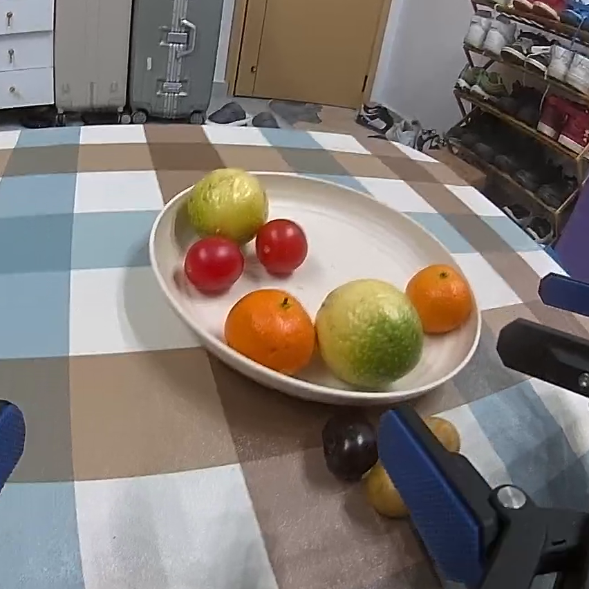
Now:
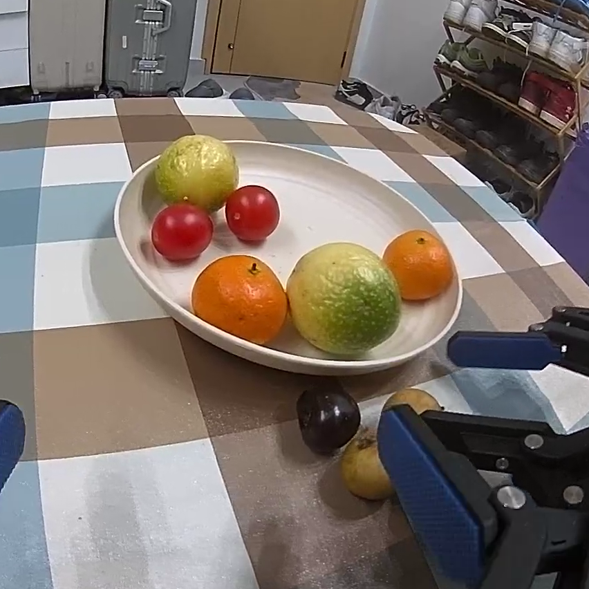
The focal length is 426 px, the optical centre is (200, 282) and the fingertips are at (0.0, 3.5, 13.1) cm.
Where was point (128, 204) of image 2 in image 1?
[161, 234]
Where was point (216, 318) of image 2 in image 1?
[247, 349]
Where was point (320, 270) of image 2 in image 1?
[348, 307]
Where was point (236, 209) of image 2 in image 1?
[265, 242]
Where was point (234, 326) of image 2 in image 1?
[265, 358]
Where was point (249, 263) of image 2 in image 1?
[280, 298]
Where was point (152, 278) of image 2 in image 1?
[185, 309]
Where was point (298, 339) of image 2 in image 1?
[325, 371]
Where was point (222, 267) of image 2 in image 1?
[254, 301]
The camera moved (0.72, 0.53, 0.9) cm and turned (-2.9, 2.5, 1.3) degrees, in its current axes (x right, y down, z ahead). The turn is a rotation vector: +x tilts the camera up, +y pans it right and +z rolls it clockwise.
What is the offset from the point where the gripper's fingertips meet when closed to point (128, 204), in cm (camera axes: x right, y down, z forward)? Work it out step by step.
Match in image 1: (161, 234)
Lens distortion: too large to triangulate
Estimated depth ≈ 25.5 cm
Right of the camera ≈ -4.4 cm
Down from the camera ≈ -4.8 cm
From the fingertips = (right, down, depth) - fingertips = (-4.4, -4.8, 25.5) - (0.0, 3.5, 13.1) = (-4.4, -8.3, 12.4) cm
Would closing now pinch that exact spot? no
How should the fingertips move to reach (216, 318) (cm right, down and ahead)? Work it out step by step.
Match in image 1: (247, 349)
Lens distortion: too large to triangulate
Estimated depth ≈ 19.0 cm
Right of the camera = (x - centre x) × depth / focal length = (216 - 200) × 19.0 / 426 = 0.7 cm
Down from the camera = (y - centre y) × depth / focal length = (318 - 282) × 19.0 / 426 = 1.6 cm
From the fingertips = (right, down, depth) - fingertips = (0.7, 1.6, 19.0) - (0.0, 3.5, 13.1) = (0.7, -1.9, 5.9) cm
Would closing now pinch that exact spot? no
